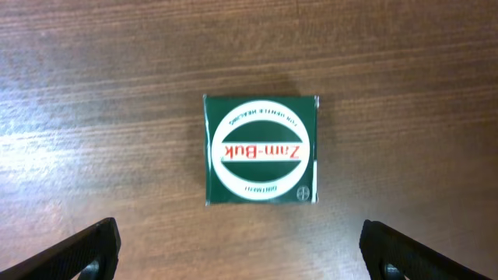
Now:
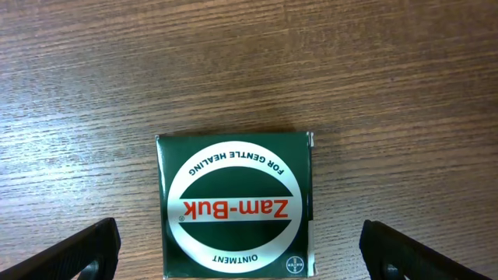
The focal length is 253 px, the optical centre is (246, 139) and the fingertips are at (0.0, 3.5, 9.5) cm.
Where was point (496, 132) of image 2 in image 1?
[442, 105]
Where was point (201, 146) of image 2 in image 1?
[238, 103]
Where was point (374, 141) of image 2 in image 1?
[359, 109]
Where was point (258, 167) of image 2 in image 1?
[279, 121]
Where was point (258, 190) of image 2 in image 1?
[279, 137]
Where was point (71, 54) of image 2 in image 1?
[122, 30]
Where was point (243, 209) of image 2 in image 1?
[267, 151]
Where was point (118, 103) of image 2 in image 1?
[162, 73]
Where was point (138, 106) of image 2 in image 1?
[179, 75]
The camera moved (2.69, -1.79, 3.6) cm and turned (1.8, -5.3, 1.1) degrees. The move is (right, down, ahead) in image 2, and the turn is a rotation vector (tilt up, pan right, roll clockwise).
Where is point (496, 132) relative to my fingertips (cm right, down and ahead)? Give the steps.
Same point in image 1: (442, 105)
Lens distortion: small
With the camera's turn undone = (442, 105) rotated by (-1.8, 5.3, -1.1) degrees = (481, 106)
Parallax in y = 106 - 132 = -26 px
Pixels from centre = 106 - 139 = -33 px
Depth = (focal length * move down - pixels from centre * move ahead) / parallax = (253 * (-1.79) - (-33) * 3.6) / (-26) = (-452.87 - (-118.8)) / (-26) = -334.07 / (-26) = 12.8 cm
Right of the camera = (x - centre x) * depth / focal length = (496 - 246) * 12.8 / 253 = 12.6 cm
Down from the camera = (y - centre y) * depth / focal length = (132 - 139) * 12.8 / 253 = -0.4 cm
From the fingertips = (right, down, depth) - fingertips = (12.6, -0.4, 12.8) - (0.0, 3.5, 9.5) = (12.6, -3.9, 3.3) cm
Between the fingers? no
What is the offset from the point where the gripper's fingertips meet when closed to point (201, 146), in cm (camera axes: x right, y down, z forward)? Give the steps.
Same point in image 1: (238, 103)
Lens distortion: small
With the camera's turn undone = (238, 103) rotated by (-1.8, 5.3, -1.1) degrees = (261, 111)
Parallax in x = 261 - 201 = 60 px
Pixels from centre = 261 - 246 = 15 px
Depth = (focal length * move right - pixels from centre * move ahead) / parallax = (253 * 2.69 - 15 * 3.6) / 60 = (680.57 - 54) / 60 = 626.57 / 60 = 10.4 cm
Right of the camera = (x - centre x) * depth / focal length = (201 - 246) * 10.4 / 253 = -1.8 cm
Down from the camera = (y - centre y) * depth / focal length = (146 - 139) * 10.4 / 253 = 0.3 cm
From the fingertips = (right, down, depth) - fingertips = (-1.8, 0.3, 10.4) - (0.0, 3.5, 9.5) = (-1.8, -3.2, 0.9) cm
Between the fingers? no
